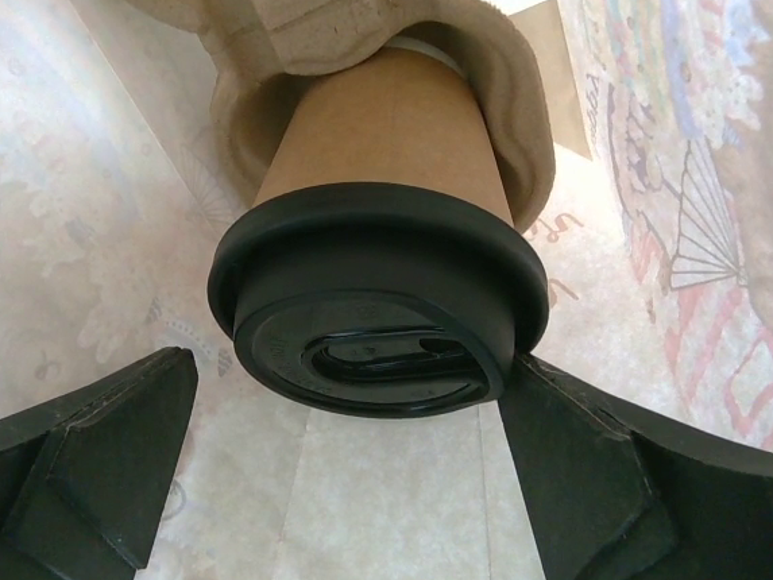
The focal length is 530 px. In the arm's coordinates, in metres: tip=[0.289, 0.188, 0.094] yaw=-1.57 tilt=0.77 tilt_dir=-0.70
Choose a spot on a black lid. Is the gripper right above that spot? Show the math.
Black lid: at (375, 314)
Where the gripper would land: (334, 338)
Error right in the image ~ -0.009 m (measured in the arm's xy plane; from this camera angle, the point appears right of the landing spot)
Error up in the image ~ 0.020 m
Image right, in the arm's axes = (cos(yaw), sin(yaw)) = (cos(-1.57), sin(-1.57)) = (0.001, -1.000)
Image up, in the arm's axes = (-sin(yaw), cos(yaw)) = (1.000, 0.001)
Move = error right * image right + error up * image up = -0.009 * (0.001, -1.000) + 0.020 * (1.000, 0.001) = (0.020, 0.009) m
New position = tip + move = (0.289, 0.188) + (0.020, 0.009) = (0.309, 0.197) m
Length of the move = sqrt(0.020**2 + 0.009**2) = 0.022 m
Lined up (within 0.02 m)? 0.022 >= 0.02, so no
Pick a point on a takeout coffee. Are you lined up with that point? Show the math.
Takeout coffee: at (382, 208)
Where the gripper would land: (334, 338)
Error right in the image ~ -0.008 m (measured in the arm's xy plane; from this camera angle, the point appears right of the landing spot)
Error up in the image ~ 0.042 m
Image right, in the arm's axes = (cos(yaw), sin(yaw)) = (cos(-1.57), sin(-1.57)) = (0.001, -1.000)
Image up, in the arm's axes = (-sin(yaw), cos(yaw)) = (1.000, 0.001)
Move = error right * image right + error up * image up = -0.008 * (0.001, -1.000) + 0.042 * (1.000, 0.001) = (0.042, 0.008) m
New position = tip + move = (0.289, 0.188) + (0.042, 0.008) = (0.331, 0.196) m
Length of the move = sqrt(0.042**2 + 0.008**2) = 0.043 m
Lined up (within 0.02 m)? 0.043 >= 0.02, so no
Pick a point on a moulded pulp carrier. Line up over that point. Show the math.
Moulded pulp carrier: at (320, 16)
Where the gripper would land: (334, 338)
Error right in the image ~ 0.007 m (measured in the arm's xy plane; from this camera angle, the point appears left of the landing spot)
Error up in the image ~ 0.085 m
Image right, in the arm's axes = (cos(yaw), sin(yaw)) = (cos(-1.57), sin(-1.57)) = (0.001, -1.000)
Image up, in the arm's axes = (-sin(yaw), cos(yaw)) = (1.000, 0.001)
Move = error right * image right + error up * image up = 0.007 * (0.001, -1.000) + 0.085 * (1.000, 0.001) = (0.085, -0.007) m
New position = tip + move = (0.289, 0.188) + (0.085, -0.007) = (0.374, 0.181) m
Length of the move = sqrt(0.085**2 + (-0.007)**2) = 0.085 m
Already lined up (within 0.02 m)? 0.085 >= 0.02, so no
